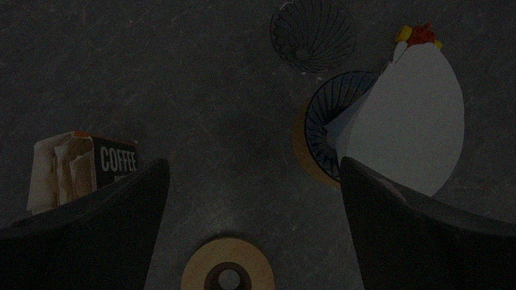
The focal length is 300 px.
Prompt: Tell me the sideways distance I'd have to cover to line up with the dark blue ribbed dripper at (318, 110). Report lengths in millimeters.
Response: Right 52 millimeters.

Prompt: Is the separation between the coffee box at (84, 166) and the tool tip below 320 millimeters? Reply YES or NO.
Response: YES.

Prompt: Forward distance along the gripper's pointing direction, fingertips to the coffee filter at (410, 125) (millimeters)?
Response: Approximately 41 millimeters.

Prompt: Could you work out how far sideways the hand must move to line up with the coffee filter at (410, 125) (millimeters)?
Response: Right 102 millimeters.

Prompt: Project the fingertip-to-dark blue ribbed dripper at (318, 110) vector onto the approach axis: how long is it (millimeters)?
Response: Approximately 81 millimeters.

